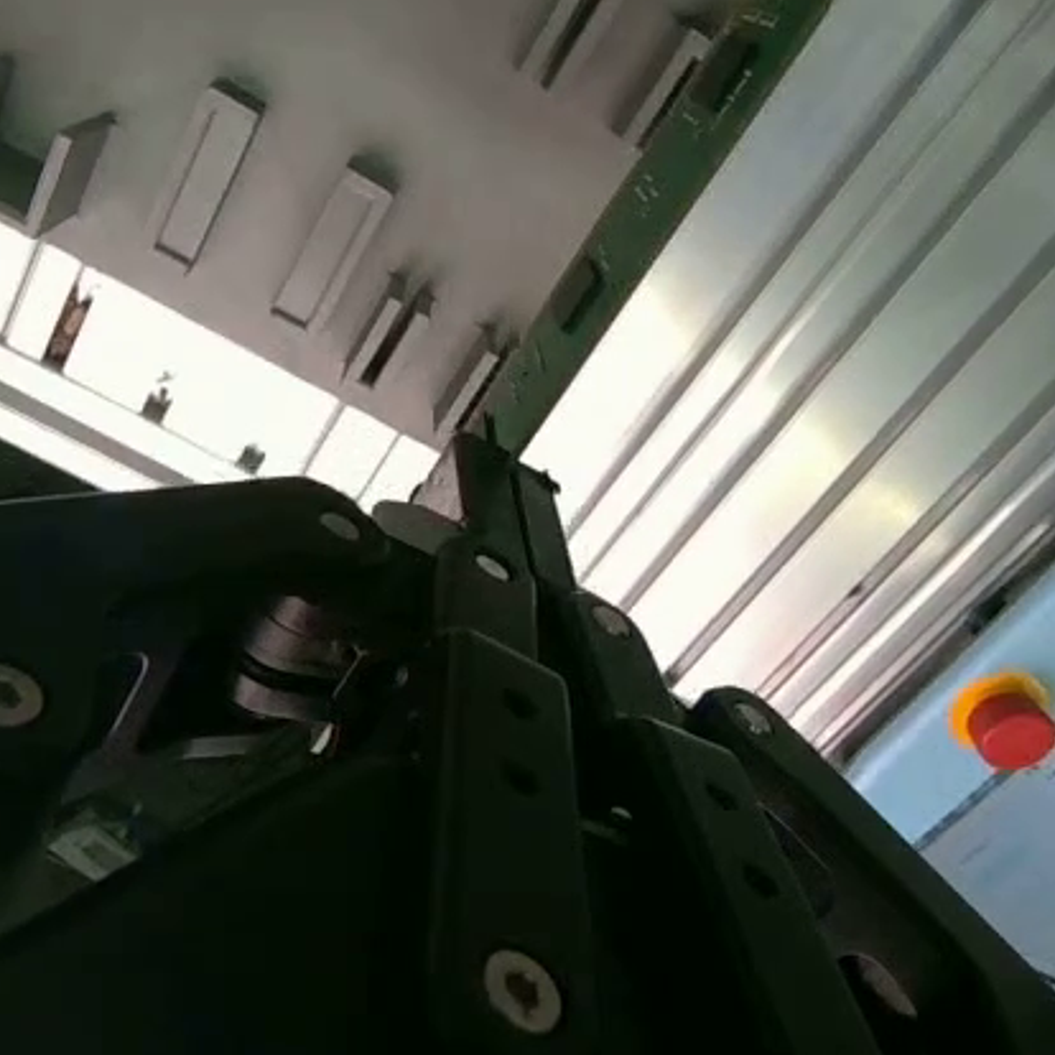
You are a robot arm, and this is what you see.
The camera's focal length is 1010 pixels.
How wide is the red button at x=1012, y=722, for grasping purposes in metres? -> 0.031 m
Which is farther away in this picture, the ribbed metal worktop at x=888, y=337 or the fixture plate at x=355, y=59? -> The ribbed metal worktop
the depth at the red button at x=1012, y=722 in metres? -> 0.375 m
